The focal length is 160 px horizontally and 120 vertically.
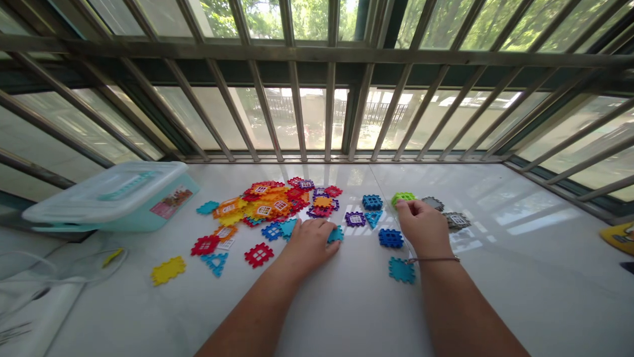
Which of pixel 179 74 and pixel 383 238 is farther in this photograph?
pixel 179 74

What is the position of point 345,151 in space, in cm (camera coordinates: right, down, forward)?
(12.6, -15.3, 68.1)

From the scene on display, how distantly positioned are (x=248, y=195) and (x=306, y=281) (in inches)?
13.25

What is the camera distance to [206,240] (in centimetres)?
39.0

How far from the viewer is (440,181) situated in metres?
0.773

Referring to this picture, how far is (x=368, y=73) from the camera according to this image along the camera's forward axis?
411mm

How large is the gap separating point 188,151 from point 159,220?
0.472 metres

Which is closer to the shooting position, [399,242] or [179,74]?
[399,242]

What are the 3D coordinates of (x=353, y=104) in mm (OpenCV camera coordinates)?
(124, -330, 530)

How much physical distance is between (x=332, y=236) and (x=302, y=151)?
0.422 m

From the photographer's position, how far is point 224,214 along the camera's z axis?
43.3 centimetres

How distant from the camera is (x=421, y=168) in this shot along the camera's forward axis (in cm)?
68.8

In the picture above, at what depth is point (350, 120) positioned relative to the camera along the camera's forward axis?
0.569 m

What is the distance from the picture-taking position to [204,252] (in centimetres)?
36.9

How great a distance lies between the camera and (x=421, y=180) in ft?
2.546

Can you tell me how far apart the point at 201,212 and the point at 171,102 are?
176.8 centimetres

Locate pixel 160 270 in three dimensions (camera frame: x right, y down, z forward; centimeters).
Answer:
(-32.8, 25.7, 34.5)

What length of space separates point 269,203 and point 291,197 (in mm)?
71

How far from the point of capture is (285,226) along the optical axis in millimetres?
411

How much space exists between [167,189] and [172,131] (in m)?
0.416
